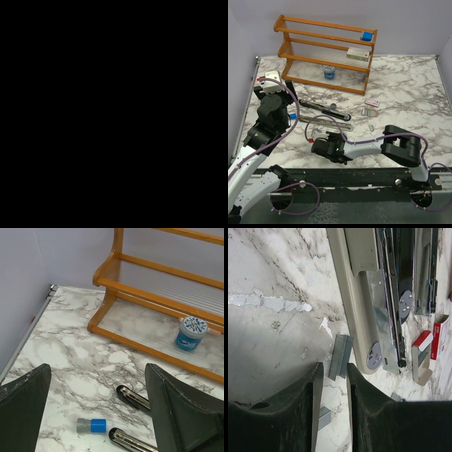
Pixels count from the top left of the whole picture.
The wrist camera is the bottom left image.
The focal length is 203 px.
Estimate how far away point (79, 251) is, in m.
0.617
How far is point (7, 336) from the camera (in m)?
0.554
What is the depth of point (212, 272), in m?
0.537
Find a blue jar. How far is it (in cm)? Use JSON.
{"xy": [191, 333], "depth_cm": 49.4}
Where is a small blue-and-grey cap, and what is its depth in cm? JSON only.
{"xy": [91, 426], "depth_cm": 41.1}
